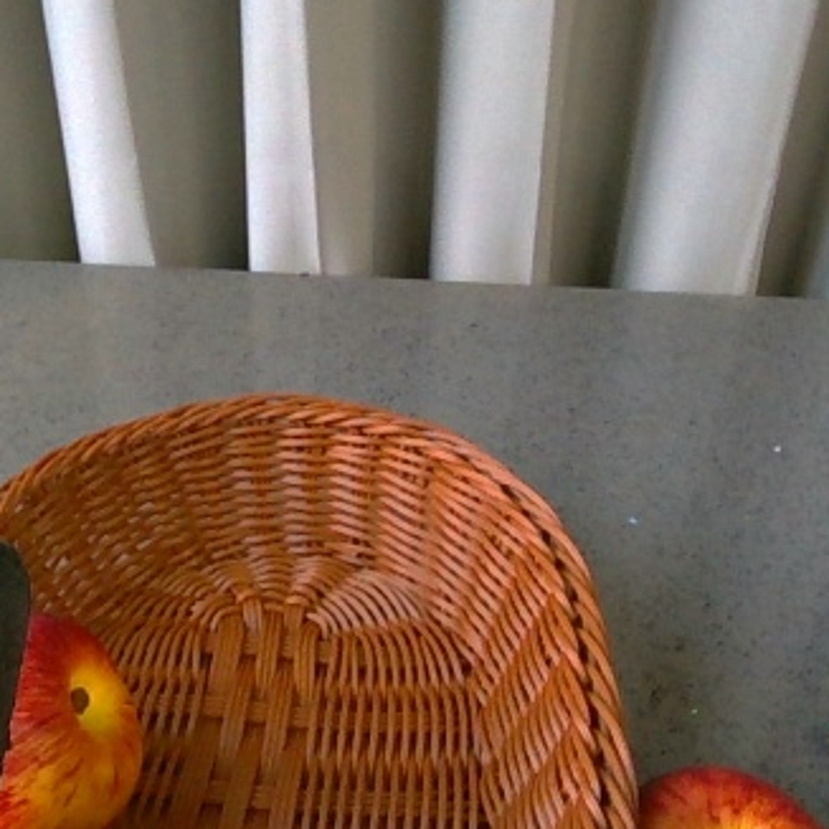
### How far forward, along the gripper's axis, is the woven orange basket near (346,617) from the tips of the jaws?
0.22m

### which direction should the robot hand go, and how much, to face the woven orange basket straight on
0.00m left, then 0.22m down

